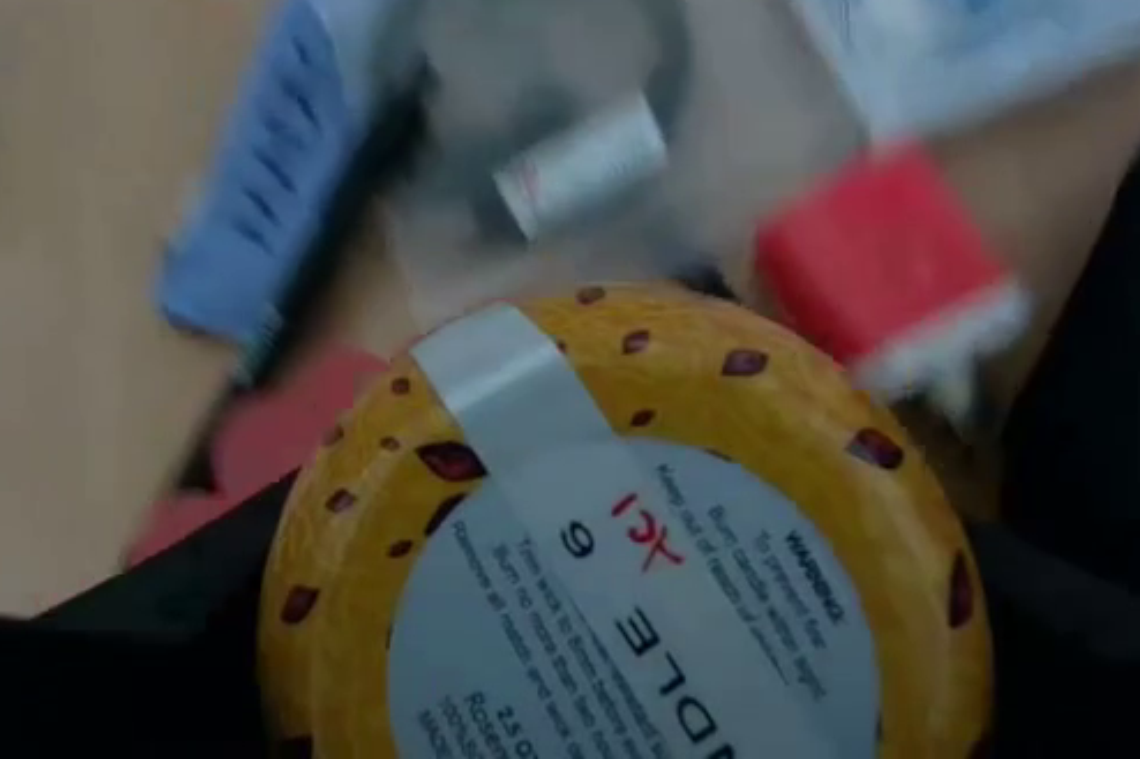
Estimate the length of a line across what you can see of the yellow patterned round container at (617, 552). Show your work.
Physical size ≈ 5.5 cm
Edges: (280, 520), (958, 520)
Size in the image = 958 - 280 = 678 px
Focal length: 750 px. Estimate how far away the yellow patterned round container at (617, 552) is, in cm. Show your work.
Depth = focal length * physical size / size in the image = 750 * 5.5 / 678 = 6.1 cm
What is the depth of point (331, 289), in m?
0.185
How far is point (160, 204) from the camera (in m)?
0.202
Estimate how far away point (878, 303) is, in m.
0.128
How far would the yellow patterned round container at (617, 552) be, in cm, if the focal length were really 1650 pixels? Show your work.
Depth = focal length * physical size / size in the image = 1650 * 5.5 / 678 = 13.4 cm
